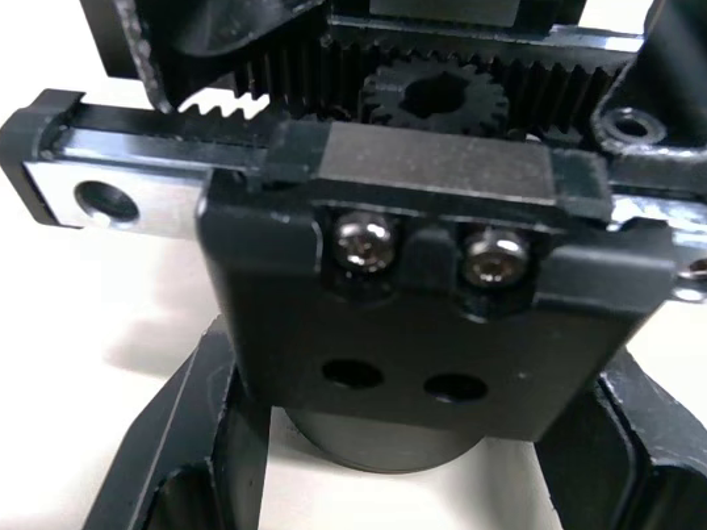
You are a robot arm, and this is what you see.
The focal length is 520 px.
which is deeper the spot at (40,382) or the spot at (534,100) the spot at (40,382)
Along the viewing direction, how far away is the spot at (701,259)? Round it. ~5 centimetres
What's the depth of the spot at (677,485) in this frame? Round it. ~6 centimetres
